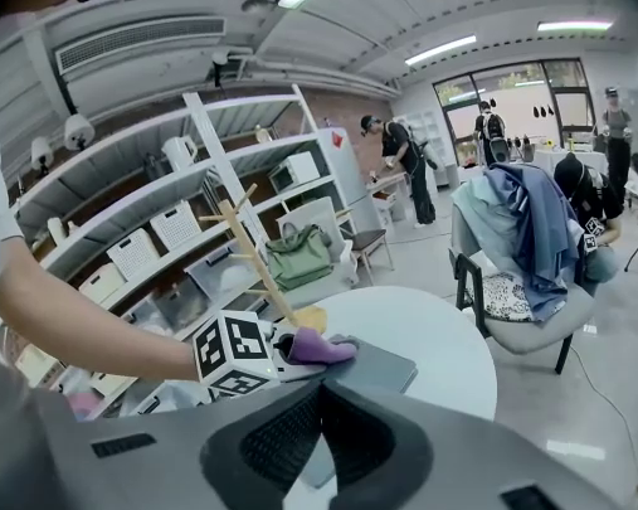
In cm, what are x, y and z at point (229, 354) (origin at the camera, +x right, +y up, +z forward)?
(-8.9, -9.4, 15.9)

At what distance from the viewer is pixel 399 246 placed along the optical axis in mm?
2257

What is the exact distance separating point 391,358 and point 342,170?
2024mm

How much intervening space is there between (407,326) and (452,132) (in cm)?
545.6

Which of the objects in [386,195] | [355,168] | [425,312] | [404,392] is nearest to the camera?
[404,392]

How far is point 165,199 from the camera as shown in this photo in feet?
3.984

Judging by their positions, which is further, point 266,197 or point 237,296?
point 266,197

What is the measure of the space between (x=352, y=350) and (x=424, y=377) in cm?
12.1

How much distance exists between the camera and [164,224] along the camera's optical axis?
94.8 cm

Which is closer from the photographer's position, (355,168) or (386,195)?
(355,168)

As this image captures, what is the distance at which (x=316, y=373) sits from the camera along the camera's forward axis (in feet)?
0.848

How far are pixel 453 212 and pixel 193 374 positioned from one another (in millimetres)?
876

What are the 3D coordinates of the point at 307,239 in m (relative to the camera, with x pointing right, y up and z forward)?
(-0.079, 0.106, 1.327)

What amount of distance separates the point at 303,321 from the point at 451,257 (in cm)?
52.9

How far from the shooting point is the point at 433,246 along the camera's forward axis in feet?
6.323

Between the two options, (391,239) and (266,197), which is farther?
(391,239)

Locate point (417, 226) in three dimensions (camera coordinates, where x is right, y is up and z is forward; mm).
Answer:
(1429, 456, 2617)

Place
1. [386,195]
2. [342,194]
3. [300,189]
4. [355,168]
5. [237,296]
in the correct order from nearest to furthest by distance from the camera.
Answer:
[237,296], [300,189], [342,194], [355,168], [386,195]

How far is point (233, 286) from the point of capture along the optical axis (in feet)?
4.104

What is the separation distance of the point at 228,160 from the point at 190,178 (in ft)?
0.924

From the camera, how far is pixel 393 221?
3160mm

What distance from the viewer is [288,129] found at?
2.248 metres

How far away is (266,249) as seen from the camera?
138.3 centimetres
